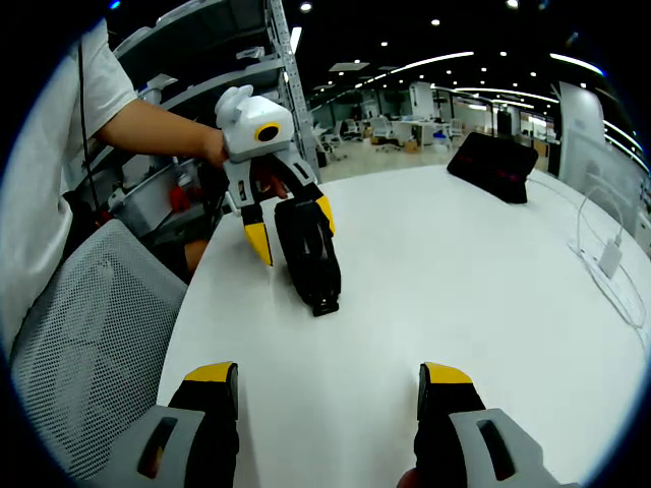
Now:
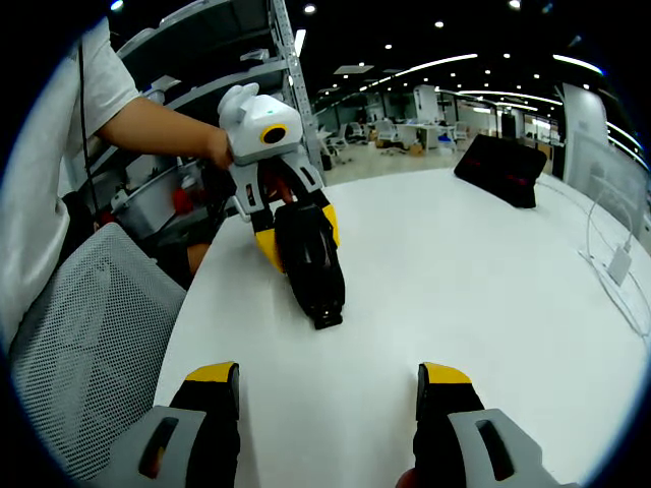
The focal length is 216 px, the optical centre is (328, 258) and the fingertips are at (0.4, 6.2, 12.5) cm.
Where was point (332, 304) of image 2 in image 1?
[329, 293]
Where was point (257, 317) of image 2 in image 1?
[256, 314]
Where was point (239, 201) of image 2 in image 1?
[231, 196]
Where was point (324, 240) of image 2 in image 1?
[322, 232]
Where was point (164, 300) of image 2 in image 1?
[166, 294]
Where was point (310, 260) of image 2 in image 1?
[309, 251]
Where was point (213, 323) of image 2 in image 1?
[212, 320]
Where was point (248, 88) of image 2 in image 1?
[244, 90]
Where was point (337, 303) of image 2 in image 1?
[333, 292]
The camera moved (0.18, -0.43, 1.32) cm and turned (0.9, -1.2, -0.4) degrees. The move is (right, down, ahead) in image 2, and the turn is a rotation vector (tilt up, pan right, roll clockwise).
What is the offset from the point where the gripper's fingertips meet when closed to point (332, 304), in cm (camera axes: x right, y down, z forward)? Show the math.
In image 1: (329, 293)
Lens distortion: small
Without the rotation = (329, 293) rotated by (-0.9, 1.2, 0.4) degrees = (333, 297)
Shift in y = 297 - 304 = -7 px, too small to triangulate
Depth by eye ~ 17.2 cm
Right of the camera = (x - centre x) * depth / focal length = (332 - 328) * 17.2 / 216 = 0.3 cm
Down from the camera = (y - centre y) * depth / focal length = (304 - 258) * 17.2 / 216 = 3.7 cm
Offset = (right, down, depth) - fingertips = (0.3, 3.7, 17.2) - (0.4, 6.2, 12.5) = (-0.1, -2.5, 4.7) cm
Between the fingers? no
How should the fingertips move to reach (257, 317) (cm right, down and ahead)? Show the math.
In image 1: (256, 314)
Lens distortion: small
Without the rotation = (256, 314) rotated by (-0.9, 1.2, 0.4) degrees = (260, 317)
Shift in x = 260 - 257 = 3 px, too small to triangulate
Depth by eye ~ 19.6 cm
Right of the camera ~ -6.9 cm
Down from the camera ~ 5.7 cm
Offset = (right, down, depth) - fingertips = (-6.9, 5.7, 19.6) - (0.4, 6.2, 12.5) = (-7.3, -0.5, 7.1) cm
Between the fingers? no
